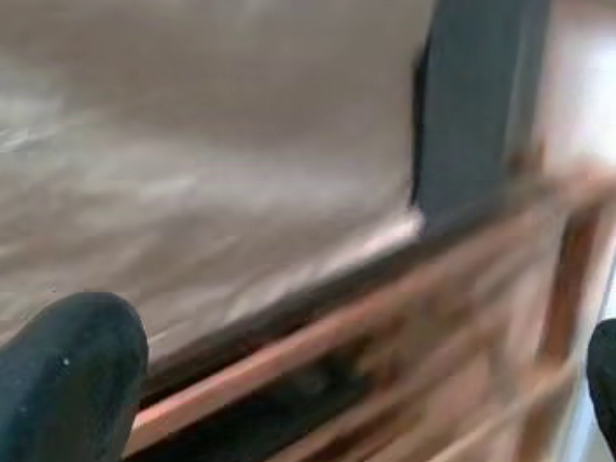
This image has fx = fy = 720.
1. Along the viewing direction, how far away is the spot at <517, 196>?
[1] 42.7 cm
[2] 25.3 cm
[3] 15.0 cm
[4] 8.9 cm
[1]
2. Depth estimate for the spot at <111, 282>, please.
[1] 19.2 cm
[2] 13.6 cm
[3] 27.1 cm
[3]
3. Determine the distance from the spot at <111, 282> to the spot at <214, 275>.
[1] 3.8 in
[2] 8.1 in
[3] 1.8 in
[3]
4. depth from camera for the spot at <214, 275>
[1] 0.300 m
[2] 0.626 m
[1]
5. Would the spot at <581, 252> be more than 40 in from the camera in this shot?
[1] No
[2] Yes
[1]
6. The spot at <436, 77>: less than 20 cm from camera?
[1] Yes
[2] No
[2]
